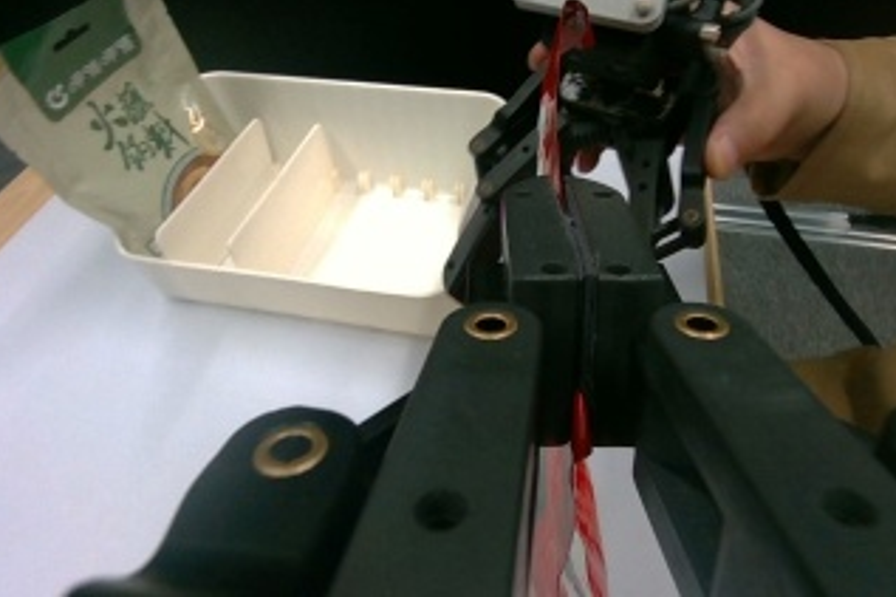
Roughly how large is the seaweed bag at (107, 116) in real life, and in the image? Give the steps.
Real size ≈ 12.1 cm
Opposite edges: (54, 21), (164, 216)
Apparent size = √((164 − 54)² + (216 − 21)²) = 224 px
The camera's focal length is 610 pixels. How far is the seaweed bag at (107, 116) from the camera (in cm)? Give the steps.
Depth = focal length × real size ÷ apparent size = 610 × 12.1 ÷ 224 = 33.0 cm
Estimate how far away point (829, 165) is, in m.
0.29
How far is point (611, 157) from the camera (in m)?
0.50
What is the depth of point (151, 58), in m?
0.38
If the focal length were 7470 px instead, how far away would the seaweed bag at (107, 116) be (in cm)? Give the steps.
Depth = focal length × real size ÷ apparent size = 7470 × 12.1 ÷ 224 = 403.5 cm
